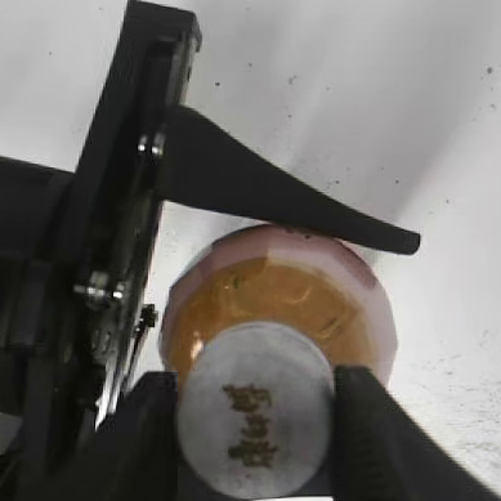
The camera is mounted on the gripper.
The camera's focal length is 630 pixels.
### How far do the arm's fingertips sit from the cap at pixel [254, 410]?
Approx. 12 mm

